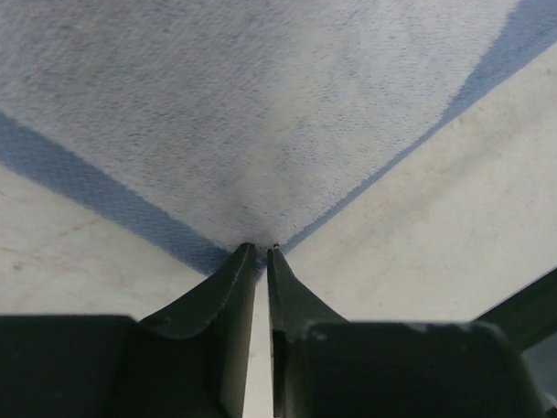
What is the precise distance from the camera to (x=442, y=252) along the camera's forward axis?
19.8 cm

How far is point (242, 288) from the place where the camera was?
121 mm

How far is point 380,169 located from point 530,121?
69mm

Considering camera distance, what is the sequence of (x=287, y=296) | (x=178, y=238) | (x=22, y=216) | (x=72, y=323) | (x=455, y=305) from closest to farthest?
1. (x=72, y=323)
2. (x=287, y=296)
3. (x=22, y=216)
4. (x=178, y=238)
5. (x=455, y=305)

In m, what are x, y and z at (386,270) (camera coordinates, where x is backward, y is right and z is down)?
(-0.192, 0.058, 0.033)

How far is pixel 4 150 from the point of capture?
0.099m

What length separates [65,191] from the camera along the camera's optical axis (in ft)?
0.367

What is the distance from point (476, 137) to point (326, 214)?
70mm

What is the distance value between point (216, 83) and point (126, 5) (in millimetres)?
29

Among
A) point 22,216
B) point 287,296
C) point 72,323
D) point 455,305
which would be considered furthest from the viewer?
point 455,305

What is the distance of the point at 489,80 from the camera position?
0.133m

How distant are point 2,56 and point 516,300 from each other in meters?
0.324

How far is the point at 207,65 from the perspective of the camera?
10.1 cm

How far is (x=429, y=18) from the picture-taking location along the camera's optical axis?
11.1cm

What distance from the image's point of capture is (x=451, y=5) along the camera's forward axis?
0.111 metres

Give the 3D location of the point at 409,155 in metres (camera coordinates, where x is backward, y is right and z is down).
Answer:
(-0.145, 0.052, -0.021)

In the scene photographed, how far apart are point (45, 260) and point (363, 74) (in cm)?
12.7

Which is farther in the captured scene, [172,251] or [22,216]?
[172,251]

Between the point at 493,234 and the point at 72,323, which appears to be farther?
the point at 493,234

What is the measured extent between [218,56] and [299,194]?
0.060 meters

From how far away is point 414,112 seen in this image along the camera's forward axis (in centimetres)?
13.2

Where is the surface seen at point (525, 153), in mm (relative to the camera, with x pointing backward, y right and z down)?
(-165, 113, -25)

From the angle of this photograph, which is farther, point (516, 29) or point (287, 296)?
point (516, 29)
